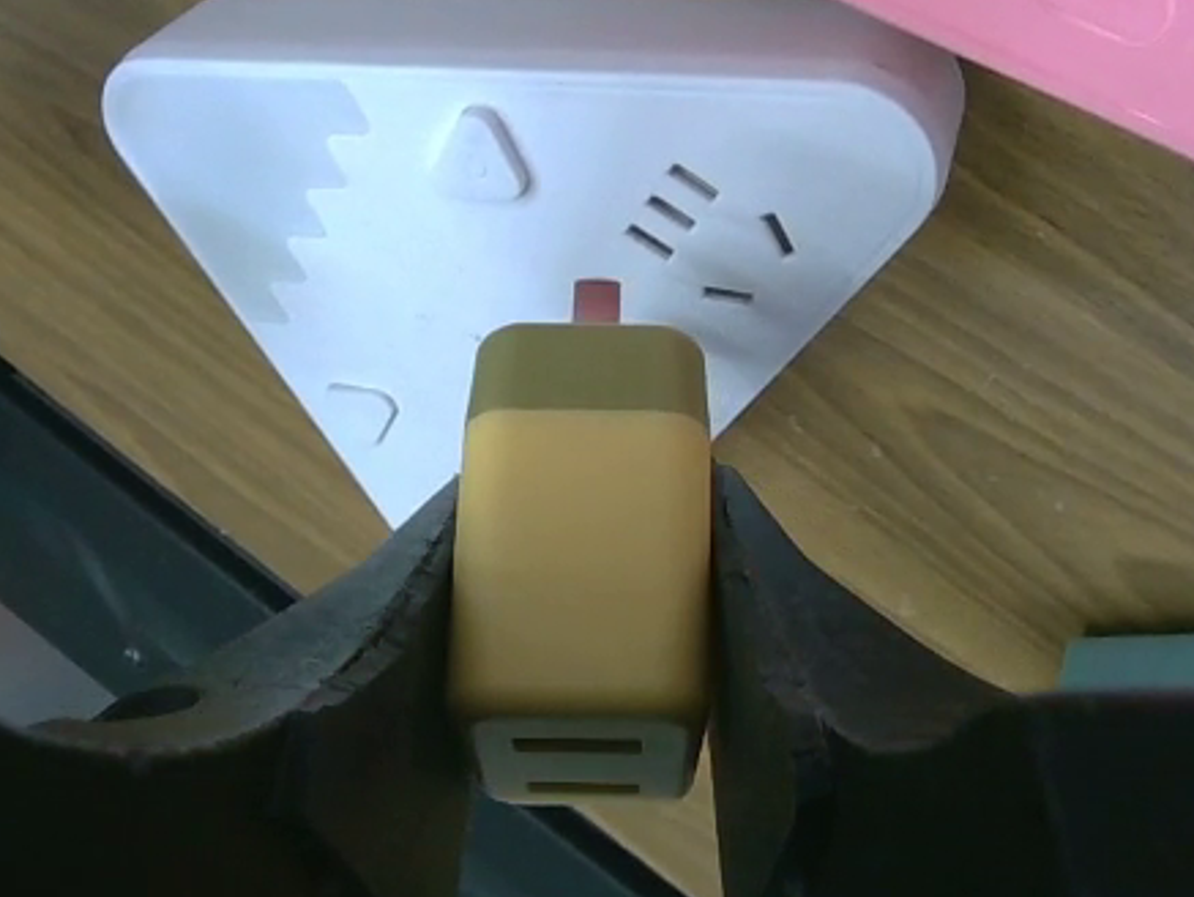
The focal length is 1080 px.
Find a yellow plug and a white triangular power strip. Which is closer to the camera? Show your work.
Yellow plug: at (583, 627), depth ≈ 10.4 cm
White triangular power strip: at (394, 176), depth ≈ 16.6 cm
Compare the depths: 10.4 < 16.6
Answer: yellow plug
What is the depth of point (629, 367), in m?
0.121
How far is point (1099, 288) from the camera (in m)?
0.168
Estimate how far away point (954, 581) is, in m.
0.211
